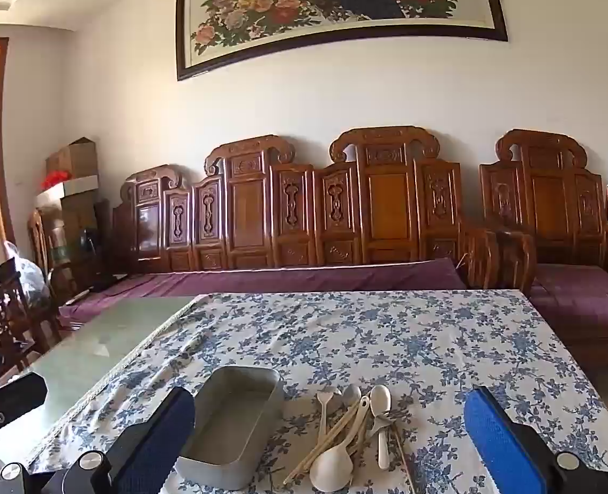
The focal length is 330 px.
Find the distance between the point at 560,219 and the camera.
1.24 m

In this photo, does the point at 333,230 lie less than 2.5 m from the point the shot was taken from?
yes

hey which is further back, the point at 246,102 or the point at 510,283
the point at 246,102

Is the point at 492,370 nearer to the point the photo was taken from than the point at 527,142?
yes

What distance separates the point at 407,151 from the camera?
1.46 m

